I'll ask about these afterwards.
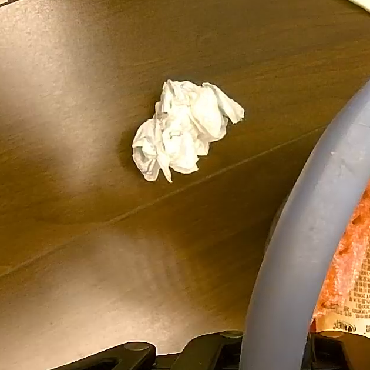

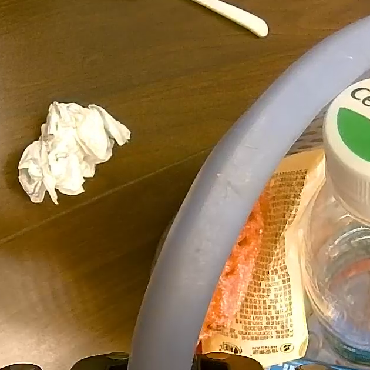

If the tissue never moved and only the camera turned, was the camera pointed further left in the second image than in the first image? No
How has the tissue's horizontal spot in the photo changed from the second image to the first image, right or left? Right
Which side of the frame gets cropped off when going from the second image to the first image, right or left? Right
